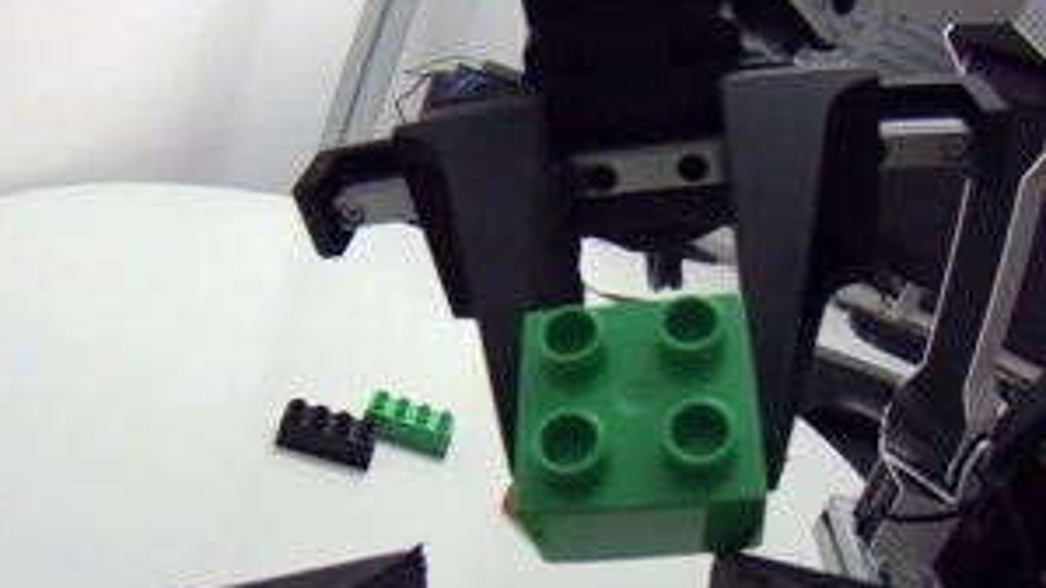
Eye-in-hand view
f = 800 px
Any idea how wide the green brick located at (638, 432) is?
I'd put it at 3.0 cm.

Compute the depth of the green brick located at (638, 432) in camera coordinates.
It's roughly 9.9 cm from the lens.

